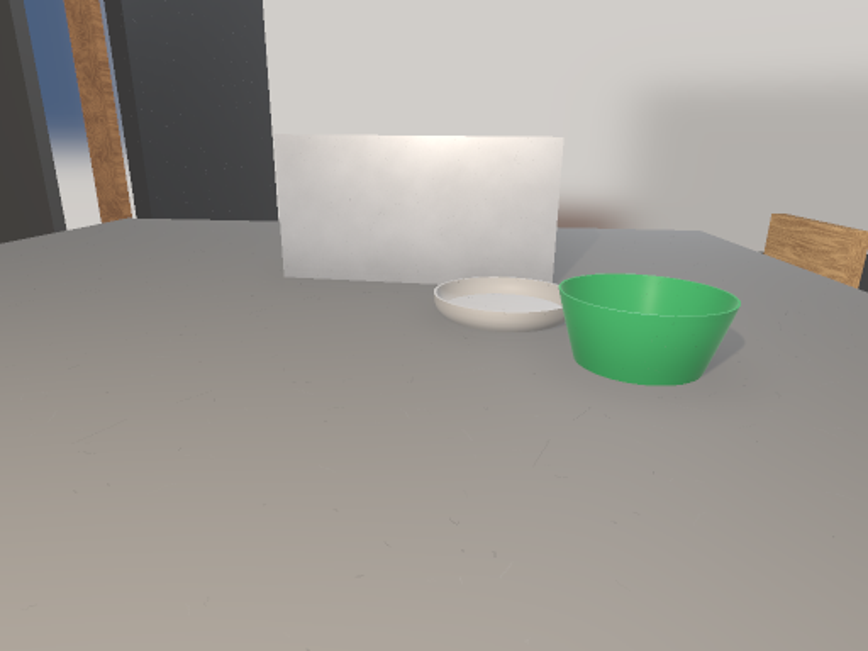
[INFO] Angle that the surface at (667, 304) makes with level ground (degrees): 74
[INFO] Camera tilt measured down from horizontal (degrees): 18
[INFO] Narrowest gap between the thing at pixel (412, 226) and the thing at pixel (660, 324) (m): 0.119
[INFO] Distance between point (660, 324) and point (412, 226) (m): 0.261
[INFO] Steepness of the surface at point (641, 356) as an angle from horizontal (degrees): 74
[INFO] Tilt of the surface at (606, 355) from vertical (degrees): 17
